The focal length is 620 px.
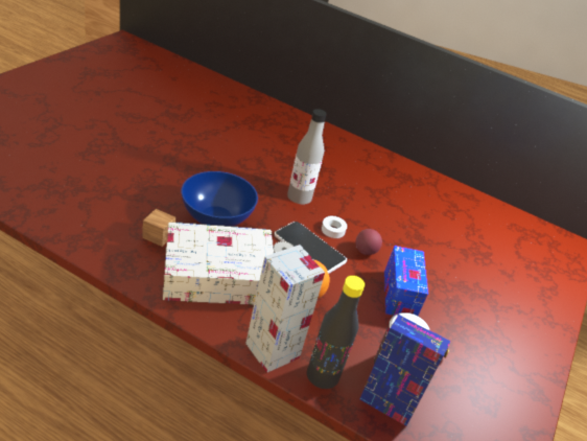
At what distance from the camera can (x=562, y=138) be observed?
1.494 meters

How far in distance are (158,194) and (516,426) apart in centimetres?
87.3

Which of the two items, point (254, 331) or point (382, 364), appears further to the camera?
point (254, 331)

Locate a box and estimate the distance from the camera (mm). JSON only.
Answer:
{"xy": [403, 369], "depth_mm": 983}

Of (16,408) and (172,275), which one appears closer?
(172,275)

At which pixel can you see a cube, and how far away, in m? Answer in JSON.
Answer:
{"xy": [157, 227], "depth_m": 1.250}

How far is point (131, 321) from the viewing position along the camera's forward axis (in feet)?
6.509

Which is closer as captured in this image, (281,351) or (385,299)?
(281,351)

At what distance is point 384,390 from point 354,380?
0.084 metres

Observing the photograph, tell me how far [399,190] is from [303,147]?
0.336 meters

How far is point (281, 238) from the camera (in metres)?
1.352

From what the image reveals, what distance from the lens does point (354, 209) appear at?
4.915ft

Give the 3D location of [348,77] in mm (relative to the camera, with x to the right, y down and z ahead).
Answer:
(150, -390, 1702)

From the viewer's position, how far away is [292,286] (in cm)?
95.4

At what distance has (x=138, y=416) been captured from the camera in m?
1.731

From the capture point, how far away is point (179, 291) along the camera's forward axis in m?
1.152

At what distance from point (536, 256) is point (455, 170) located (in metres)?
0.325

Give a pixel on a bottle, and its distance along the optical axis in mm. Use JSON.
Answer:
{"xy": [308, 161], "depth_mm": 1399}

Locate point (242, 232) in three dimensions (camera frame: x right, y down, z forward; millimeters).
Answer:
(-102, 24, 1253)

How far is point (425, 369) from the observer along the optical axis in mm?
960
